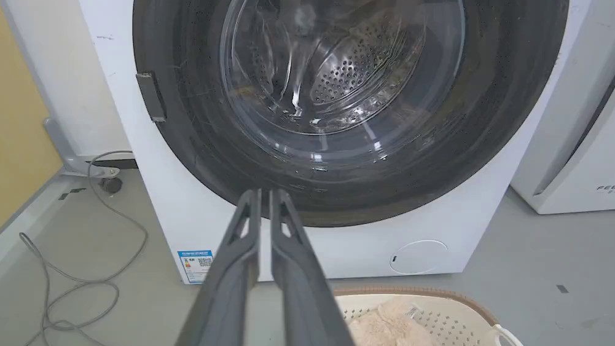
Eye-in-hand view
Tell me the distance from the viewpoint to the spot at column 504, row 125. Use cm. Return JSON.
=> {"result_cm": 41.5}
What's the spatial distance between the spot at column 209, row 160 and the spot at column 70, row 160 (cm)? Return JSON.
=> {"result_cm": 84.2}
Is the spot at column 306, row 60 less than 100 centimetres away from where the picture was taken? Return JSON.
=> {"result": true}
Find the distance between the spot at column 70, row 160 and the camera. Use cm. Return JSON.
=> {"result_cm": 93.2}
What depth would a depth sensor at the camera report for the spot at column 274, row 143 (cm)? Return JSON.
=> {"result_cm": 47.1}
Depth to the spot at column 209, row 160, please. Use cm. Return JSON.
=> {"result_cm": 42.0}
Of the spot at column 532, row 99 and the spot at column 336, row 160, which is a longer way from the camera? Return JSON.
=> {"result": "spot at column 336, row 160"}
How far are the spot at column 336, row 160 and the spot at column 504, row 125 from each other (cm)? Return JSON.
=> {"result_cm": 22.5}
